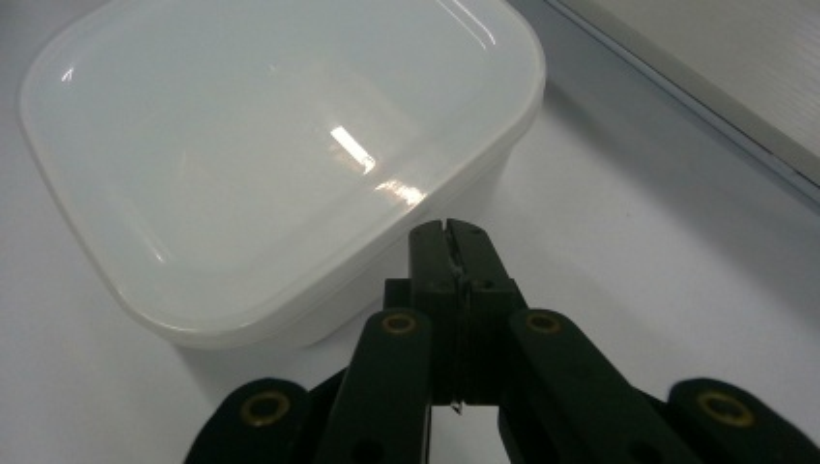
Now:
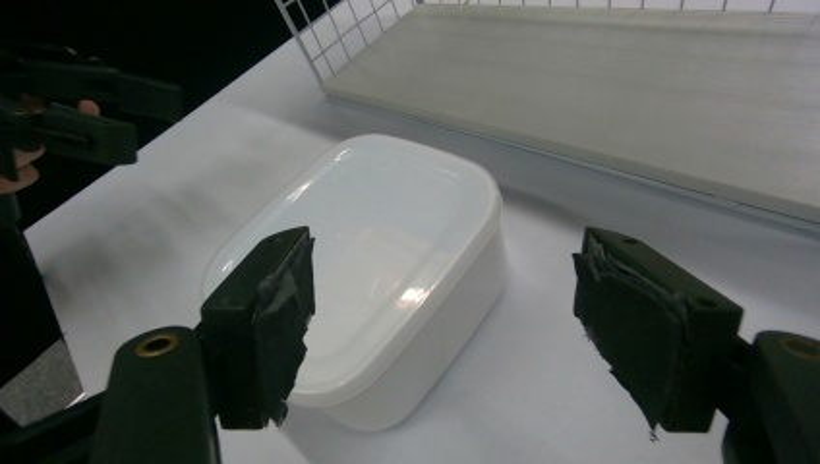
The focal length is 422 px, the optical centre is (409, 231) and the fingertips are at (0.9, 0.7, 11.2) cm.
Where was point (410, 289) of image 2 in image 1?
[388, 186]
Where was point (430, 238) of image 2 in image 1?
[424, 121]
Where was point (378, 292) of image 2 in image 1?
[336, 172]
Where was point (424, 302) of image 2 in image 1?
[407, 214]
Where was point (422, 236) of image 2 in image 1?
[412, 114]
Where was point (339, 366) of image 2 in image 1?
[244, 294]
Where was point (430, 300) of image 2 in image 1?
[414, 214]
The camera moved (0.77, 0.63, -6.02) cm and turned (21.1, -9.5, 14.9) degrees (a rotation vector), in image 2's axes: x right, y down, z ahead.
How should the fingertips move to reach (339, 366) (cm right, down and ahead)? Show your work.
In image 1: (244, 294)
Lens distortion: small
Corrected for the turn = (244, 294) rotated by (-21.1, 9.5, -14.9) degrees = (347, 499)
Shift in y = 499 - 366 = 133 px
Pixels from centre = 499 - 231 = 268 px
Depth = (focal length * move down - pixels from centre * move ahead) / shift = (422 * 0.63 - 268 * (-6.02)) / 133 = (265.86 - (-1613.36)) / 133 = 1879.22 / 133 = 14.1 cm
Right of the camera = (x - centre x) * depth / focal length = (339 - 409) * 14.1 / 422 = -2.3 cm
Down from the camera = (y - centre y) * depth / focal length = (366 - 231) * 14.1 / 422 = 4.5 cm
From the fingertips = (right, down, depth) - fingertips = (-2.3, 4.5, 14.1) - (0.9, 0.7, 11.2) = (-3.2, 3.8, 2.9) cm
If I closed now, would that point be between the fingertips? no
